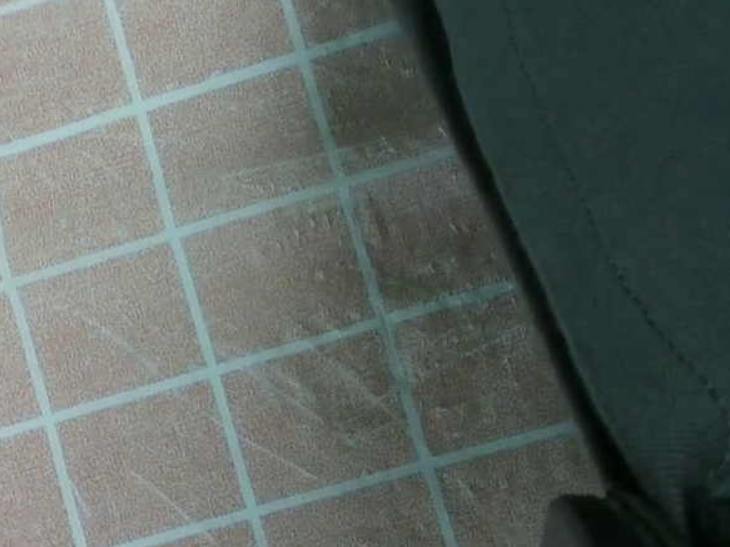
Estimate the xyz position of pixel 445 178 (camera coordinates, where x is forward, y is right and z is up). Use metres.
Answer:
(0.309, 0.021, 0.026)

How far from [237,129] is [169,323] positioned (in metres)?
0.057

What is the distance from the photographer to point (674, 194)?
11.85 inches

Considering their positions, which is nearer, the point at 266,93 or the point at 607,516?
the point at 607,516

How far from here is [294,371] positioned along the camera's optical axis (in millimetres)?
303

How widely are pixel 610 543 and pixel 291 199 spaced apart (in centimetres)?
21.2

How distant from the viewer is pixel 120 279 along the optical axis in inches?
12.05

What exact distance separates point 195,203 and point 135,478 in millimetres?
77

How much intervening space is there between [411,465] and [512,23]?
0.121m

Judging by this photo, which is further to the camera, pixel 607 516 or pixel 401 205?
pixel 401 205

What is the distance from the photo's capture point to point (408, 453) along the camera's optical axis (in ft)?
0.984

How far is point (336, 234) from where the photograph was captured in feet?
1.009

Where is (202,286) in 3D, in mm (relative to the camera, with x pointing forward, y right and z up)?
(306, -44, -3)

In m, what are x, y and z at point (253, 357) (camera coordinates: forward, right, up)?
(0.303, -0.030, -0.023)

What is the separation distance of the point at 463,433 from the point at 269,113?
101 millimetres

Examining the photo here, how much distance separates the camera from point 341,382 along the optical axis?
30.2 cm

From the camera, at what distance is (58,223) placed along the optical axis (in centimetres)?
30.8

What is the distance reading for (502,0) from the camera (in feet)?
1.026

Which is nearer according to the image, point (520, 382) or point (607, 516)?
point (607, 516)

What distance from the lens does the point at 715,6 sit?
30.6cm

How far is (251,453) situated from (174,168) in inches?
3.20
